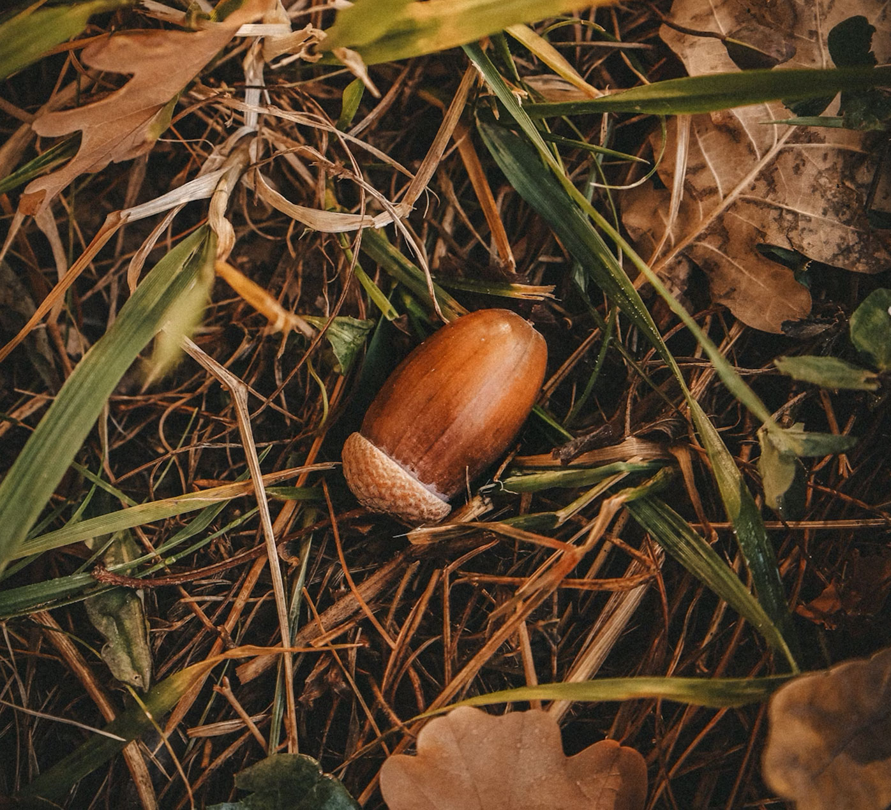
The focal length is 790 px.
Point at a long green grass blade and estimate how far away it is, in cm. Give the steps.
Location: (634, 308)
Edge pixels: (468, 45), (794, 646)
Size in pixels = √((794 − 468)² + (646 − 45)²) = 684 px
Physical size ≈ 8.5 cm
Distance = focal length × physical size ÷ size in pixels = 790 × 8.5 ÷ 684 = 9.8 cm
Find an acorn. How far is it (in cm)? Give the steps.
Location: (447, 415)
Edge pixels: (366, 506), (526, 322)
Size in pixels = √((526 − 366)² + (506 − 322)²) = 244 px
Physical size ≈ 3.1 cm
Distance = focal length × physical size ÷ size in pixels = 790 × 3.1 ÷ 244 = 10.0 cm
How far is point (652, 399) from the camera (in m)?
0.108
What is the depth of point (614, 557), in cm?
10.9
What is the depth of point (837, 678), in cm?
8.8
